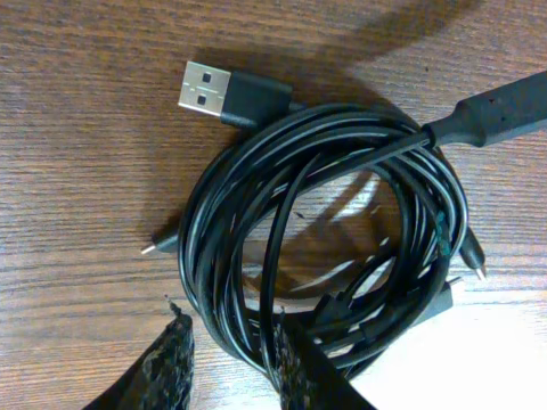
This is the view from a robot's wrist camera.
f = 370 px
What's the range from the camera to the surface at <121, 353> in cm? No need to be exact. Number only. 14
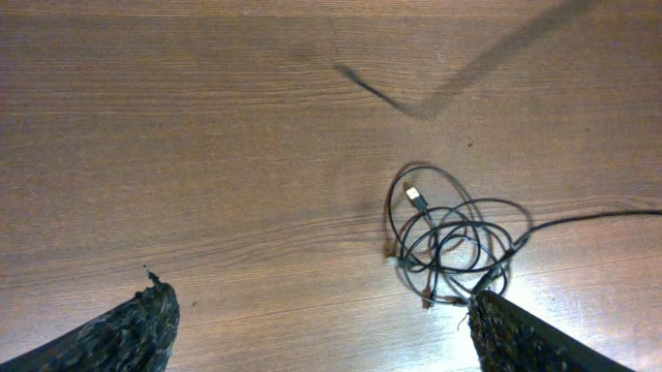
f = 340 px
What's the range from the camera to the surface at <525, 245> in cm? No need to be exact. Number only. 45
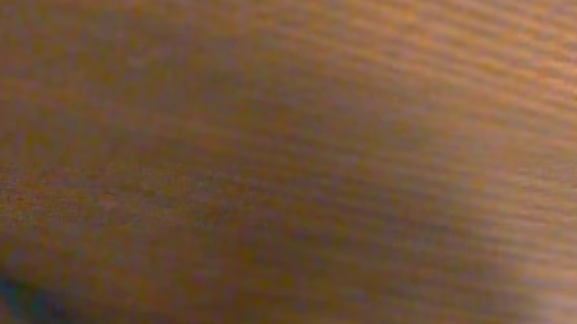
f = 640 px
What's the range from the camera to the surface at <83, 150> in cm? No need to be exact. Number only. 11
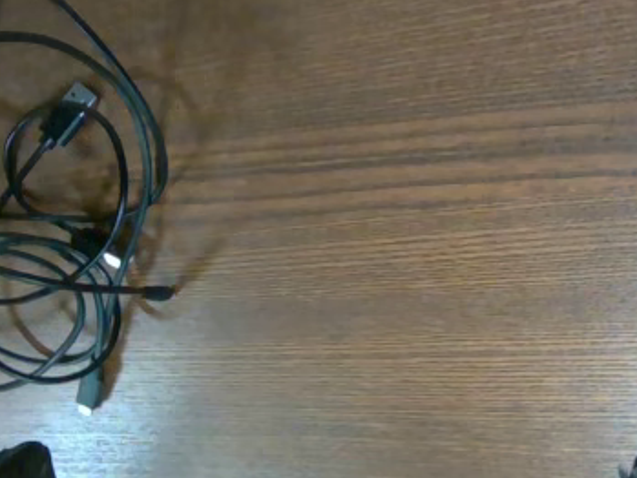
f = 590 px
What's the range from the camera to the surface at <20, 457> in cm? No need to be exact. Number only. 9
